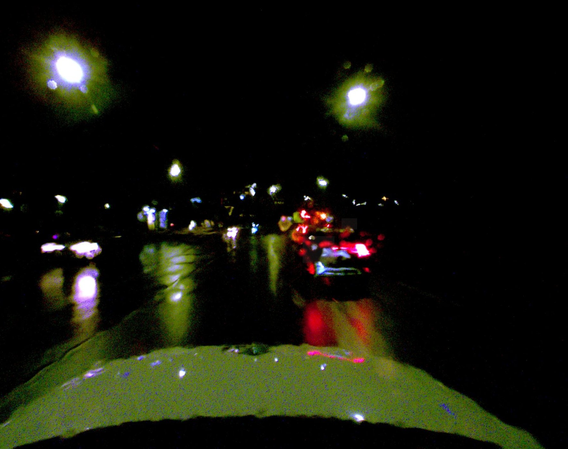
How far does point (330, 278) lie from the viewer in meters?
7.64

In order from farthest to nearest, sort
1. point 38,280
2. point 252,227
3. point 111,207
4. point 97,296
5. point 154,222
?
1. point 154,222
2. point 111,207
3. point 252,227
4. point 38,280
5. point 97,296

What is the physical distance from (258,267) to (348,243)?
5.25 metres

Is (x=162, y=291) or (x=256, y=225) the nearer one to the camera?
(x=162, y=291)

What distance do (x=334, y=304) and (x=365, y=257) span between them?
1.35m

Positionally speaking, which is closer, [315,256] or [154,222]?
[315,256]

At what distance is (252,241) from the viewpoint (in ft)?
183

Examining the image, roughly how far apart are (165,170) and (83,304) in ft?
114

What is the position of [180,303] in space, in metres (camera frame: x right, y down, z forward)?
(-2.20, 1.66, 6.35)

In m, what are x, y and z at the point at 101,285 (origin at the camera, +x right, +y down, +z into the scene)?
(-4.99, 1.65, 7.88)

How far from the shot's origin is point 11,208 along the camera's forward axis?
40.5 ft

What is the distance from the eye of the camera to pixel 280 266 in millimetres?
12806

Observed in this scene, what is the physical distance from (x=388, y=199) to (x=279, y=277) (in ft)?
45.2

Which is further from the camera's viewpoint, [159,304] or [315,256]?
[315,256]

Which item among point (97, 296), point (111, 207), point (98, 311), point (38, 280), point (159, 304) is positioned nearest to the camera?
point (98, 311)

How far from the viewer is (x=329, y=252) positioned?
768 cm

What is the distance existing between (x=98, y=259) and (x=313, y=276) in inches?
413

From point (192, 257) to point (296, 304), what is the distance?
36.0 feet

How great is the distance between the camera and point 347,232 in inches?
310

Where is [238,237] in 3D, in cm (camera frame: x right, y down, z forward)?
(-831, 237, 5583)

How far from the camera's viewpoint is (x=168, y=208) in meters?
44.8

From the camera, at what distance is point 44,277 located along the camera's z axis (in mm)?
8823

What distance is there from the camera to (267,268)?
11.9 m
